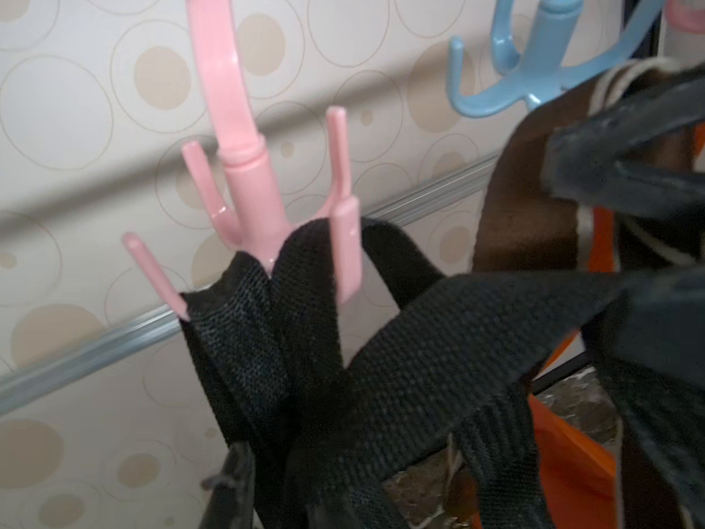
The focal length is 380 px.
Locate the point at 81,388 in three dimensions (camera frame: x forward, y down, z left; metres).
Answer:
(0.428, 0.147, 0.341)

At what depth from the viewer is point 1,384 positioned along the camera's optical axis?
0.365 meters

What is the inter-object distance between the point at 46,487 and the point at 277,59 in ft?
1.949

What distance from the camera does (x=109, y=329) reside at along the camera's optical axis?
0.418 m

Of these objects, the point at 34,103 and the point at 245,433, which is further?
the point at 34,103

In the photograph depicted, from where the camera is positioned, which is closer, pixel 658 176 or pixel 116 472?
pixel 658 176

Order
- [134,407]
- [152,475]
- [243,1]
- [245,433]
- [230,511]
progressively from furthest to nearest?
[152,475]
[134,407]
[243,1]
[245,433]
[230,511]

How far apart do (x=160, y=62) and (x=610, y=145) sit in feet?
1.298

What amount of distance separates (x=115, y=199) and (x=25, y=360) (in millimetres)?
214

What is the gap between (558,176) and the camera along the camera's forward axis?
10.7 centimetres

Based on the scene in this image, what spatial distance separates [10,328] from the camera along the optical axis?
36.5 centimetres

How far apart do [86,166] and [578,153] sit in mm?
419

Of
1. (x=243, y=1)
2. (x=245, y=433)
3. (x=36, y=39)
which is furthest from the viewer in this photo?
(x=243, y=1)

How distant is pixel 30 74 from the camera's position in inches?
11.82

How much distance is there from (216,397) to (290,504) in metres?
0.033

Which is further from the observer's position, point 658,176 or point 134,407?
point 134,407

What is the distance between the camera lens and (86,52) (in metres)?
0.317

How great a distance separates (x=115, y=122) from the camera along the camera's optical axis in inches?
13.74

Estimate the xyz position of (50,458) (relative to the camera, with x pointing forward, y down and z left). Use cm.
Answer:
(44.0, 24.0, 39.5)

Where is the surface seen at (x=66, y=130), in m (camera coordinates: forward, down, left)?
(0.329, -0.127, 0.290)

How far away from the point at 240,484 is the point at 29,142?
1.359ft

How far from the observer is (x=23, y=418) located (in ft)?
1.330

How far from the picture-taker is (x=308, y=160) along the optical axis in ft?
1.530
